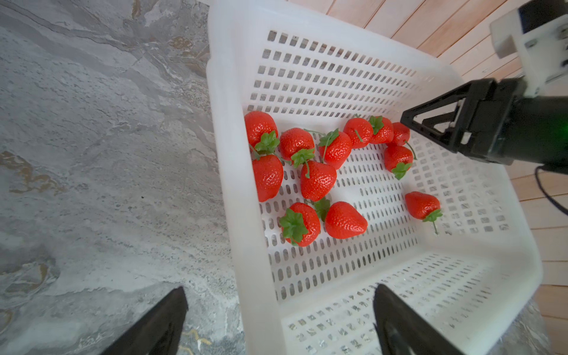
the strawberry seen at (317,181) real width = 0.04 m.
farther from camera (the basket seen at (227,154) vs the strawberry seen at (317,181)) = The strawberry.
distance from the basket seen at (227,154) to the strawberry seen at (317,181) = 0.12 m.
